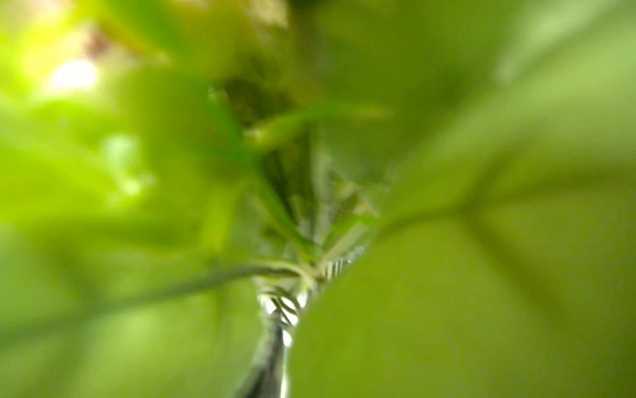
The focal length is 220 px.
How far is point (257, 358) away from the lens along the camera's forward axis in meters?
0.08

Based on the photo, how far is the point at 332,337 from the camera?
0.06 meters

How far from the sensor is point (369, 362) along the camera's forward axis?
0.07m

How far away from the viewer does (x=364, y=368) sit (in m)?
0.07

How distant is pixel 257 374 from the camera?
0.208ft

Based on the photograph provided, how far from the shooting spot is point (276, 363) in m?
0.08

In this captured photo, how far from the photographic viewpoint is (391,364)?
0.05m
